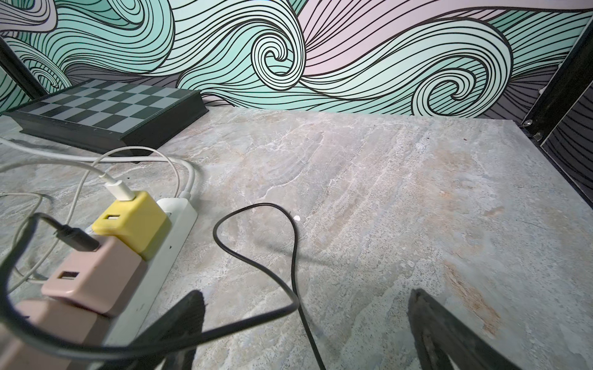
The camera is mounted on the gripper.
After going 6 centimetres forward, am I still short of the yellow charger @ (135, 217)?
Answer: yes
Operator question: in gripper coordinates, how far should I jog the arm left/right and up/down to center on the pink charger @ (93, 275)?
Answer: left: 14.3 centimetres / down: 2.7 centimetres
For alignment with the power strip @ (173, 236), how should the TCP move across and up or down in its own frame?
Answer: left: 13.4 centimetres / down: 5.5 centimetres
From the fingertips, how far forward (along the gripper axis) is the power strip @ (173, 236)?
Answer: roughly 10.5 centimetres
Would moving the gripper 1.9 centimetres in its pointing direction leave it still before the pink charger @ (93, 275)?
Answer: yes
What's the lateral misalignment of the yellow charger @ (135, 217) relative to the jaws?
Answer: left: 14.2 centimetres
